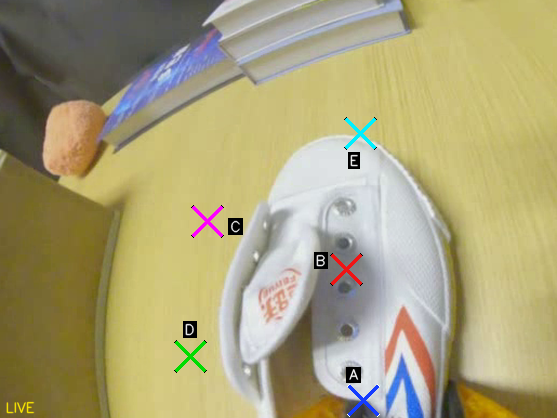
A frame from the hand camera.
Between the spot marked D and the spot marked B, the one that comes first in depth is the spot marked B.
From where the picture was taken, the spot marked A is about 11 centimeters away.
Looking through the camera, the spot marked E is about 23 centimeters away.
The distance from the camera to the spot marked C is 29 centimeters.
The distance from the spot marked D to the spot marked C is 12 centimeters.
